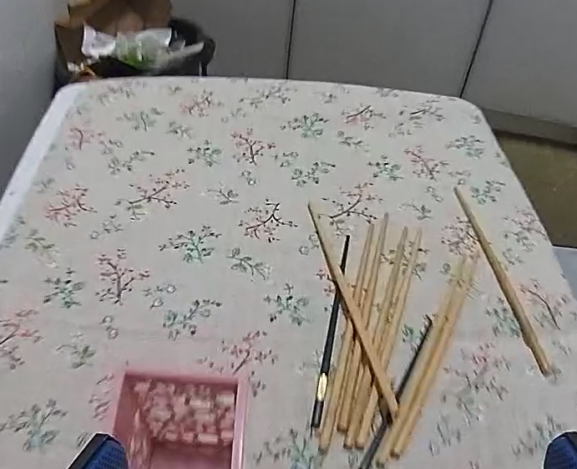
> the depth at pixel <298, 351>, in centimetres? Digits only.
41.0
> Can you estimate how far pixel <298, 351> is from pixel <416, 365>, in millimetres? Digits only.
98
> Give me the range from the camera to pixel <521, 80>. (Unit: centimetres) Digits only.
109.3
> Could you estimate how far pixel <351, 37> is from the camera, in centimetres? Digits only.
104.8
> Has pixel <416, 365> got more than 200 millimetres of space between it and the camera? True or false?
true
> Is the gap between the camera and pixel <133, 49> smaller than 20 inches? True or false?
false
